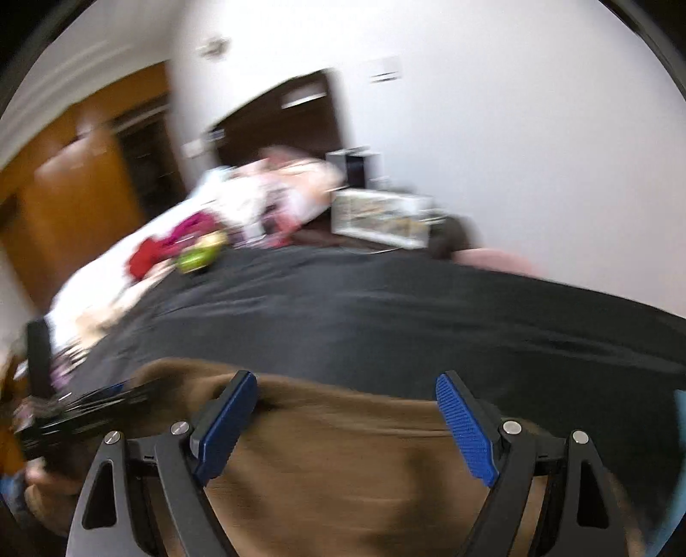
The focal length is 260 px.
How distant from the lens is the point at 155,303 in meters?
0.383

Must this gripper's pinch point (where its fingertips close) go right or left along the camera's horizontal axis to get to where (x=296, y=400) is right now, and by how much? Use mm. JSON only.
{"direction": "left", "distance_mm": 39}

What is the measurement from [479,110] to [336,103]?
0.571 metres

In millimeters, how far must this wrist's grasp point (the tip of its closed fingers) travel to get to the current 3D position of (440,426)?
90

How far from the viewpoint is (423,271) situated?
313 millimetres

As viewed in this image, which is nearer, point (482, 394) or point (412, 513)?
point (412, 513)

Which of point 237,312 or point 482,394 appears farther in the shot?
point 237,312

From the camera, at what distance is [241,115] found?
124.2 cm

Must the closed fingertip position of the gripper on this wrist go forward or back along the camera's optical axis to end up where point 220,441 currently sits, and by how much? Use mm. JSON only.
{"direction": "back", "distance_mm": 59}

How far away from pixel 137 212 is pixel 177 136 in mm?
1113

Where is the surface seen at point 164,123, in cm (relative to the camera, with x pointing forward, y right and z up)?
(239.7, -258.2, 256.1)

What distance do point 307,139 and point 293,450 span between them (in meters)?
1.215

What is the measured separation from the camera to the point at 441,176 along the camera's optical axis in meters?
0.773

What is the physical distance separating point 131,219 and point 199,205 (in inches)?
81.56

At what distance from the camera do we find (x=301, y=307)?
0.996 feet

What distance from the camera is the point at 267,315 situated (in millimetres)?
305

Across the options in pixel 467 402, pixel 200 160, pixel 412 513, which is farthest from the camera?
pixel 200 160

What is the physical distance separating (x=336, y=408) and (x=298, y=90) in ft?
4.072

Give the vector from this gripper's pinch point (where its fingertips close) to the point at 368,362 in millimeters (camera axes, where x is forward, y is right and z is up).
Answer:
(102, 18, -15)

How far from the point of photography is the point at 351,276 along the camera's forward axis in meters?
0.329

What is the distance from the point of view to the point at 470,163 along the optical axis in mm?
671

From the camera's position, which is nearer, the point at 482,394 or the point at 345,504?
the point at 345,504

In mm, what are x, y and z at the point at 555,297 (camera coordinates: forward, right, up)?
(239, 243, 7)

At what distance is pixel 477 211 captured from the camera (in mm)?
756

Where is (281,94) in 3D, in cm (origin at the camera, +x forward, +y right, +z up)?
(94.0, -31.3, 100.0)

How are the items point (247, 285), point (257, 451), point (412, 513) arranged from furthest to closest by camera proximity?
point (247, 285), point (257, 451), point (412, 513)

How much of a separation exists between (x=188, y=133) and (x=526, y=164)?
308.2 centimetres
